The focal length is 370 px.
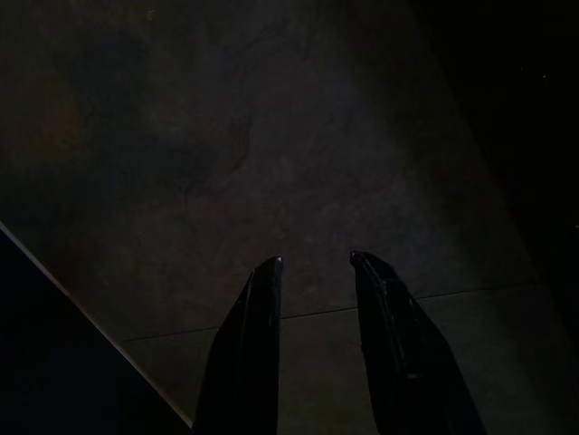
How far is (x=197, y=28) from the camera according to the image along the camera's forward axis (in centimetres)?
26.0

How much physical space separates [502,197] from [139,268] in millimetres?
335

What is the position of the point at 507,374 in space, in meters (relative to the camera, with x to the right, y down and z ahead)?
(0.160, 0.119, 0.271)

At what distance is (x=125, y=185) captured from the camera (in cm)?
34.2

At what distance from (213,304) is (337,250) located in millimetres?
151

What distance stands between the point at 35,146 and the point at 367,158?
1.107 ft

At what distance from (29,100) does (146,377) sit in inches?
14.02

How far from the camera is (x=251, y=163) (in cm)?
28.2

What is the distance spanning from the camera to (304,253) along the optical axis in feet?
0.95

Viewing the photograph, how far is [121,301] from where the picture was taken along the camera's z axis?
425 millimetres

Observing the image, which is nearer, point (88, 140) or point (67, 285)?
point (88, 140)

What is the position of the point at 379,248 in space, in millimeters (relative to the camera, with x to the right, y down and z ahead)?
(64, 26, 263)

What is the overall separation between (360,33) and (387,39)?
1.7 cm

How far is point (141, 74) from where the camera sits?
292 mm

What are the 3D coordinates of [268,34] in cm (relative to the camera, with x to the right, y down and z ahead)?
(-1.4, -11.7, 24.1)

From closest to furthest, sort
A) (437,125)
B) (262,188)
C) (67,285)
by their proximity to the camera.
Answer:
(437,125) < (262,188) < (67,285)

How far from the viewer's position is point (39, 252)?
1.487 feet

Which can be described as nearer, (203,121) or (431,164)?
(431,164)

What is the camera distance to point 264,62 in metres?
0.25

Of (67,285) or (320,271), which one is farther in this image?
(67,285)

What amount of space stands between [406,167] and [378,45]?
0.243 feet

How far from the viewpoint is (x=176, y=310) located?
388 millimetres

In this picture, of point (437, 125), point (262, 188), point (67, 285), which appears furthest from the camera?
point (67, 285)
